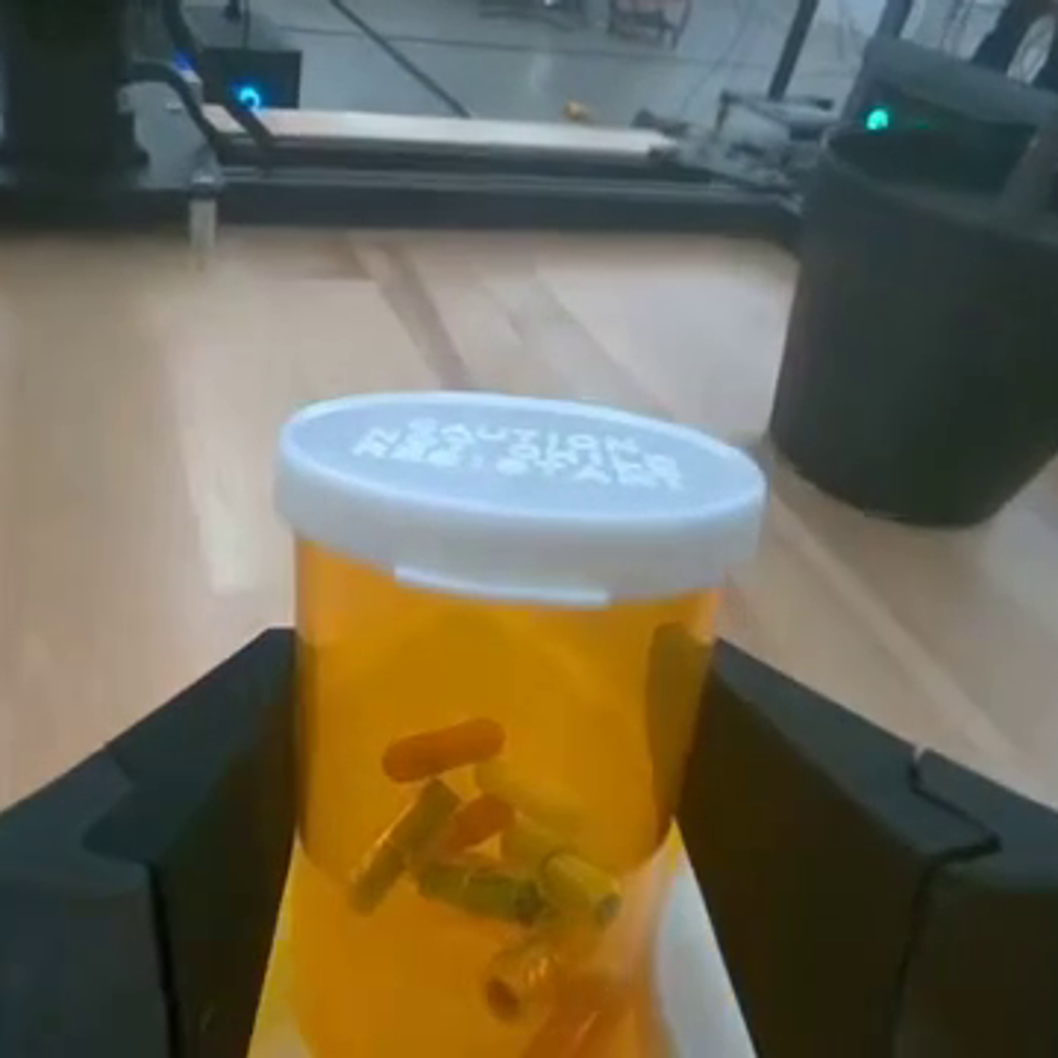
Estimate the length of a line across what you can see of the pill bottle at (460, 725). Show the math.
Physical span ≈ 3.7 cm
Edge pixels: (298, 725), (692, 725)
Span in the image = 692 - 298 = 394 px
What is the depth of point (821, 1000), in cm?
7.2
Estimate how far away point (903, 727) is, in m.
0.241
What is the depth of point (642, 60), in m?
4.362
